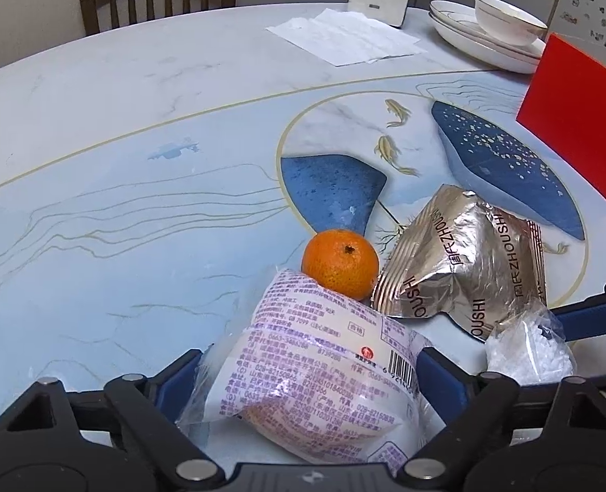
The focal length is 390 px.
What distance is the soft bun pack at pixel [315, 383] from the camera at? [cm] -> The soft bun pack at pixel [315, 383] has a depth from the camera of 11.4 centimeters.
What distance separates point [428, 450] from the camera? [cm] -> Relative to the camera, point [428, 450] sits at a depth of 6.3 centimeters.
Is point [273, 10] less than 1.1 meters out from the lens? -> Yes
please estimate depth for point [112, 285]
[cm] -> From where the picture was taken, point [112, 285] is about 18.5 centimeters away.
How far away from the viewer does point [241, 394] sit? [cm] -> The range from the camera to point [241, 394] is 11.1 centimeters.
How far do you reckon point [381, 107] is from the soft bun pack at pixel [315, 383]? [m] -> Between point [381, 107] and the soft bun pack at pixel [315, 383], the distance is 0.281 meters.
